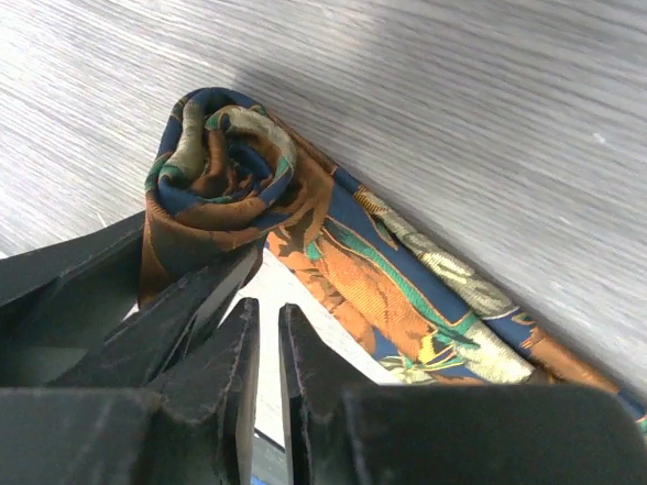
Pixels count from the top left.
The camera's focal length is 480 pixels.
depth reading for pixel (x=127, y=45) (centimeters) = 18.8
pixel (x=481, y=44) minus pixel (x=328, y=362) depth (centimeters) = 3.7
pixel (x=15, y=108) depth value (centimeters) = 24.9
